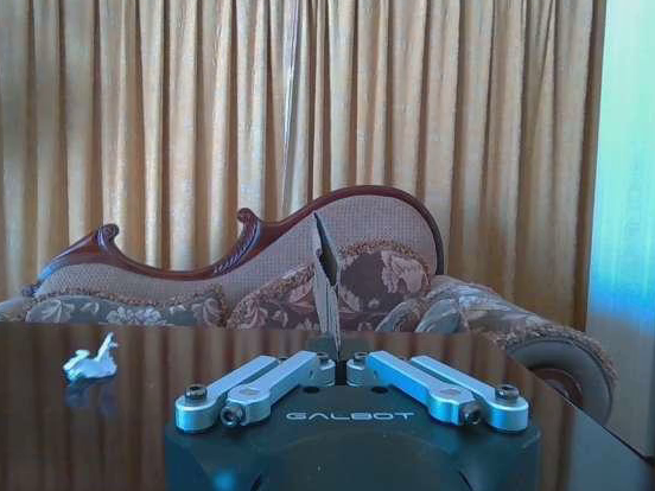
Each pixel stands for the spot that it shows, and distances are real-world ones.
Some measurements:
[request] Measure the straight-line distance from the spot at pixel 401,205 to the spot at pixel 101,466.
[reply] 165 cm
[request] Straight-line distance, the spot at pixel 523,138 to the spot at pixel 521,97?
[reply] 21 cm
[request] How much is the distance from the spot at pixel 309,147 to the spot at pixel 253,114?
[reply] 33 cm
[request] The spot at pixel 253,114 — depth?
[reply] 235 cm
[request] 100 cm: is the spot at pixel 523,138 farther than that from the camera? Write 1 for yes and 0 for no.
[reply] 1
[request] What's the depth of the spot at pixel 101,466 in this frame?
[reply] 35 cm
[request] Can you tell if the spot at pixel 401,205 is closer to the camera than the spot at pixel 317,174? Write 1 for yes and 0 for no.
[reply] 1
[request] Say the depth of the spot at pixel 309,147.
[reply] 241 cm
